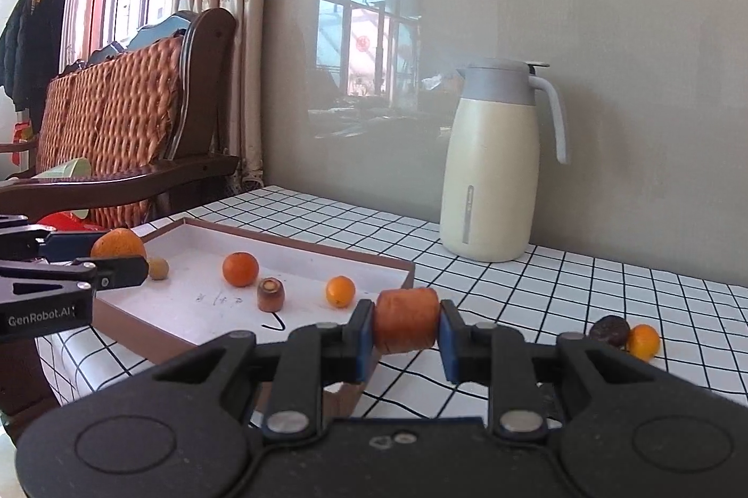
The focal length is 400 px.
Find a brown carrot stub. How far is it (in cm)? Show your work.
Pixel: (270, 293)
Edge pixels: (270, 277), (270, 313)
Apparent size = 313 - 277 = 36 px
Actual size ≈ 3.7 cm
Distance = focal length · actual size / apparent size = 400 · 3.7 / 36 = 41.1 cm
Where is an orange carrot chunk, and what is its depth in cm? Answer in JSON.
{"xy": [407, 318], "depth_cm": 12.5}
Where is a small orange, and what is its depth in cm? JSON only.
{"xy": [642, 341], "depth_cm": 31.6}
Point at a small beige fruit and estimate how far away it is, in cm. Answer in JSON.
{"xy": [158, 267], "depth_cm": 40.8}
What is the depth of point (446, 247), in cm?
56.7
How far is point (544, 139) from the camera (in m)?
0.584
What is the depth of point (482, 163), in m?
0.505
